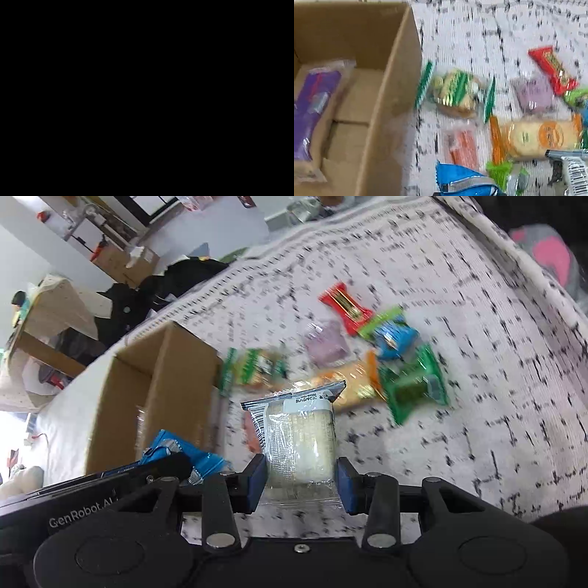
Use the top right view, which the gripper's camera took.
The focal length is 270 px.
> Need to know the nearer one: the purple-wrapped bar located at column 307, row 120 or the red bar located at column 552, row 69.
the purple-wrapped bar
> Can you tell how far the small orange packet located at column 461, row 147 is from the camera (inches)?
10.4 inches
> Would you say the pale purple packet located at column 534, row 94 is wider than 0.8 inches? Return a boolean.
true
